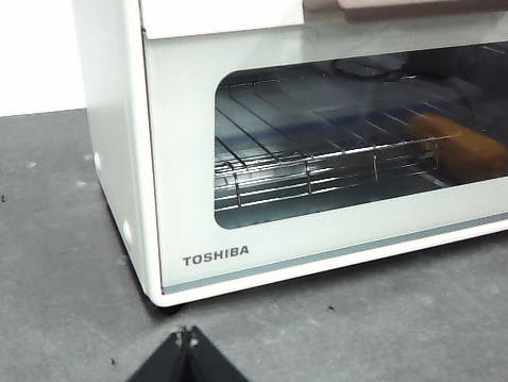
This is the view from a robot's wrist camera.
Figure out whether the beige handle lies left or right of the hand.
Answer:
right
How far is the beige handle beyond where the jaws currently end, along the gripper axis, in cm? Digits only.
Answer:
12.9
